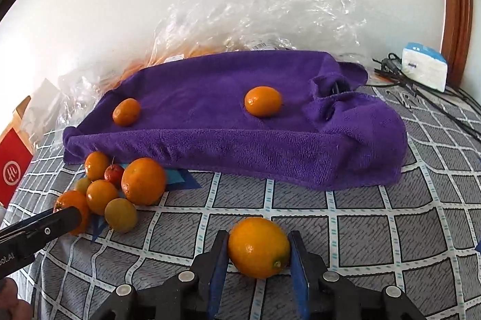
Is the yellow-orange citrus found to the left or right of the grey checked cloth at [374, 241] in this wrist-cam image?

left

Does the yellow-orange citrus measure narrower than 8 centimeters? Reply YES or NO.

YES

